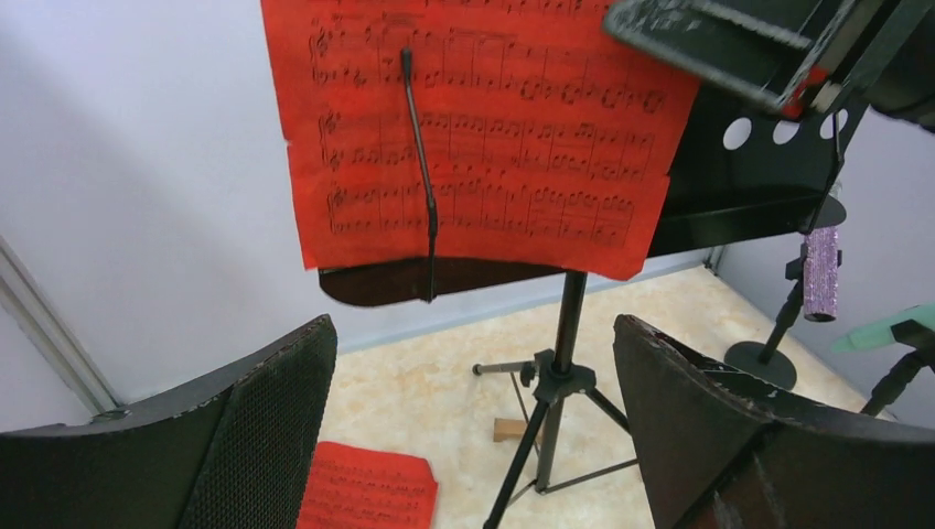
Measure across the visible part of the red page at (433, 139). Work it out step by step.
Actual span ≈ 19.9 cm
Endpoints: (287, 139), (678, 139)
Span in pixels = 678 - 287 = 391 px
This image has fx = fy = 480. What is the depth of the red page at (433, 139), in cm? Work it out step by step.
Distance = focal length * actual span / span in pixels = 480 * 19.9 / 391 = 24.4 cm
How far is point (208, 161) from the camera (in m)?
0.62
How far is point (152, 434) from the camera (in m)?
0.06
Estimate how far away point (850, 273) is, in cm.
80.6
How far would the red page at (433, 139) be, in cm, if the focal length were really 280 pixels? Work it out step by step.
Distance = focal length * actual span / span in pixels = 280 * 19.9 / 391 = 14.3 cm
